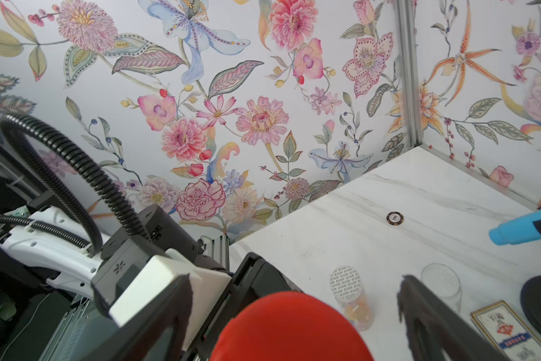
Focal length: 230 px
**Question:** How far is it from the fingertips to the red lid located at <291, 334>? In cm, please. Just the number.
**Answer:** 1.7

